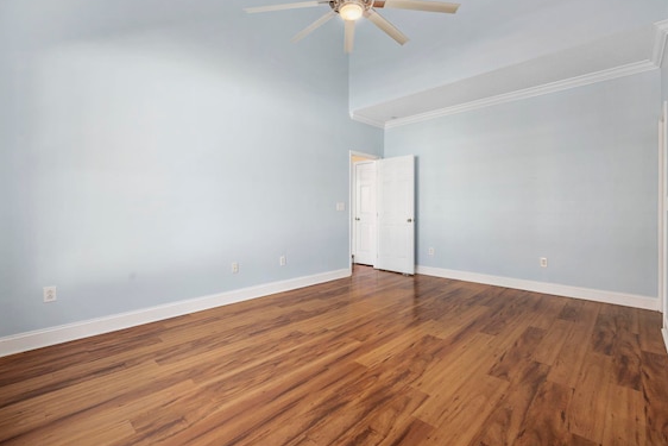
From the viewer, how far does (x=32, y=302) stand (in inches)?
96.5

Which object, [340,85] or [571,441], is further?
[340,85]

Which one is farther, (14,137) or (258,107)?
(258,107)

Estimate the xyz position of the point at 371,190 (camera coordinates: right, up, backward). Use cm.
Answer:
(78, 69, -636)

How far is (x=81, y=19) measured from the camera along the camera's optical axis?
2563mm

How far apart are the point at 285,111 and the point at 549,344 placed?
393 cm

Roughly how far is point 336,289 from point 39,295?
3.13 metres

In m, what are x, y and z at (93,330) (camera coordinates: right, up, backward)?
(-2.19, -0.97, -2.72)

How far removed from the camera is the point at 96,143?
269 cm

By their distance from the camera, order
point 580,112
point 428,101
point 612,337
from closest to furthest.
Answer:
point 612,337 → point 580,112 → point 428,101

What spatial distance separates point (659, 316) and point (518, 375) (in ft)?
7.82

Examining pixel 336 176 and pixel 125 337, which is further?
pixel 336 176

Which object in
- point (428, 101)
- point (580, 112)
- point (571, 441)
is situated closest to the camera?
point (571, 441)

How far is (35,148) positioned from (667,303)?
5598mm

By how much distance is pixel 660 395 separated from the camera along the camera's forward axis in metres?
1.89

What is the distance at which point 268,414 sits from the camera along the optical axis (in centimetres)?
170

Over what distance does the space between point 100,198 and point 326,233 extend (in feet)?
9.61

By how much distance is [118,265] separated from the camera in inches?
112

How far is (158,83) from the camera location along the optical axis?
304 cm

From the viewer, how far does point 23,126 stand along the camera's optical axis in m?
2.37

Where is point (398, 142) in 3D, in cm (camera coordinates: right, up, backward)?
(120, 151, -562)

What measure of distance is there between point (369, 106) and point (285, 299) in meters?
3.20

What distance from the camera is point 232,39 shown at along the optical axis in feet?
11.8
